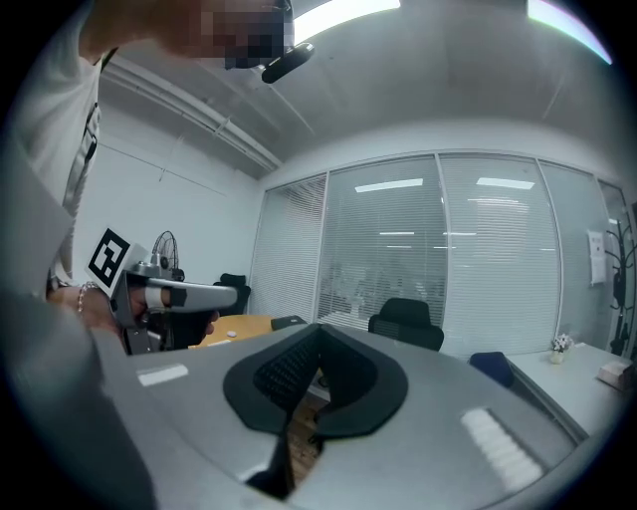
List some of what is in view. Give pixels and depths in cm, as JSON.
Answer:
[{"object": "chair", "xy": [408, 322], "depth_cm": 88.8}]

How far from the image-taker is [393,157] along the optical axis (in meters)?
1.226

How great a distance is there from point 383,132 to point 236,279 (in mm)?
2628

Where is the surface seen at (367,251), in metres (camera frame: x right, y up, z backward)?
(0.414, 0.013, -1.256)

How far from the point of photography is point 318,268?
1.463 metres

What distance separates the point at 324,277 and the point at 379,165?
123.8 centimetres

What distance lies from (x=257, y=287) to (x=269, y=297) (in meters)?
0.281

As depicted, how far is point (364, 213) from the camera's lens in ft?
4.351

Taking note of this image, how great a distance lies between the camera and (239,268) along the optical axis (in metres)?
2.096

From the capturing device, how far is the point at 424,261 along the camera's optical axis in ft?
3.288

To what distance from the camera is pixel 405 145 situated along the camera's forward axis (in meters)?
1.182

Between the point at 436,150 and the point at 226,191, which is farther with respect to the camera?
the point at 226,191

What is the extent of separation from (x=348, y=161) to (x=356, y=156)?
10.3 cm

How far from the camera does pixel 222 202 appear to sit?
6.236 ft

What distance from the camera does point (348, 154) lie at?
59.57 inches

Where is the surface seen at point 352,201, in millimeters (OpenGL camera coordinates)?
(325, 503, -1408)

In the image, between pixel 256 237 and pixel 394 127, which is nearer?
pixel 394 127

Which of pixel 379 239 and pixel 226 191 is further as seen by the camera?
pixel 226 191
